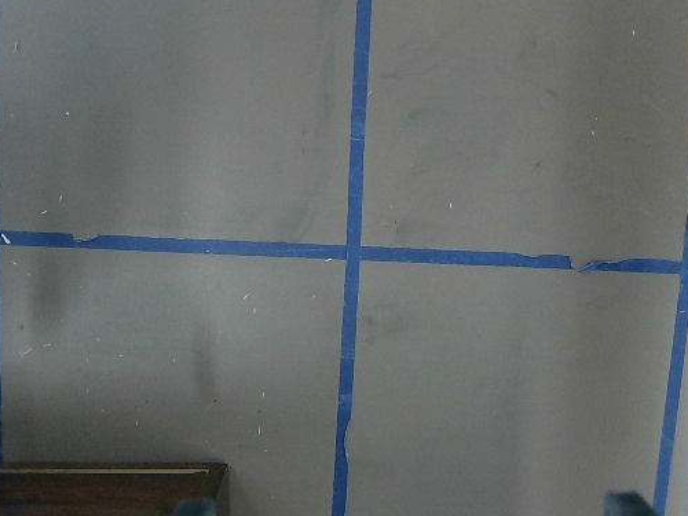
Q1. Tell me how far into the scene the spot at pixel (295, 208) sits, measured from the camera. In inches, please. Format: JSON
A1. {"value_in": 17.2}

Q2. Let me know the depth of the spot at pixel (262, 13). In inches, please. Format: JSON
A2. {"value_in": 16.7}

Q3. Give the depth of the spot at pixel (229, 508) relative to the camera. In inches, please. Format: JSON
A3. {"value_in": 18.0}

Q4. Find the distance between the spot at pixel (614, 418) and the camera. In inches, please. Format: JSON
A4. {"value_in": 18.0}

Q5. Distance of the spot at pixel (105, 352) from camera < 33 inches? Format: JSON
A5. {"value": true}

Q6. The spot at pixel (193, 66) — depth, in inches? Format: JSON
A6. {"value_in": 16.8}

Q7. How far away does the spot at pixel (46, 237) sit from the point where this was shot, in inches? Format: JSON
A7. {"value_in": 17.2}

